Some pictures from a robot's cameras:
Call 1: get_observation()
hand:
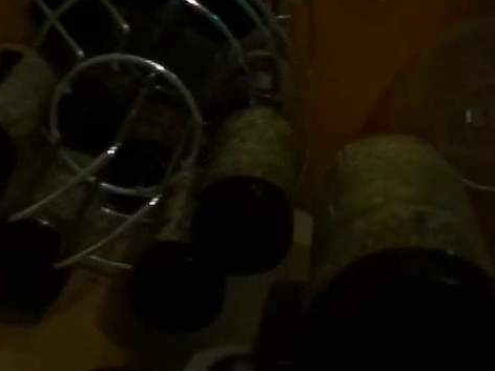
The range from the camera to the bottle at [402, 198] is 0.19 metres.
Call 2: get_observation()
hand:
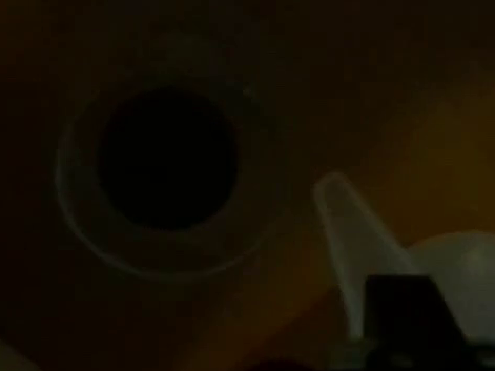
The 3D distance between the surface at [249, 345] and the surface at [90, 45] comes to 0.17 metres.
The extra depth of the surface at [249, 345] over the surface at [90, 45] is 0.07 metres.
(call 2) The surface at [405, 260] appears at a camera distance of 0.28 metres.
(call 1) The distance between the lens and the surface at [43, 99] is 0.37 metres.
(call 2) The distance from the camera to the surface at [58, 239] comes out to 0.36 metres.
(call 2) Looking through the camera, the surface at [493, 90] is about 0.34 metres away.
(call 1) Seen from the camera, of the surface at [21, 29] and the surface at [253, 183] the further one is the surface at [21, 29].
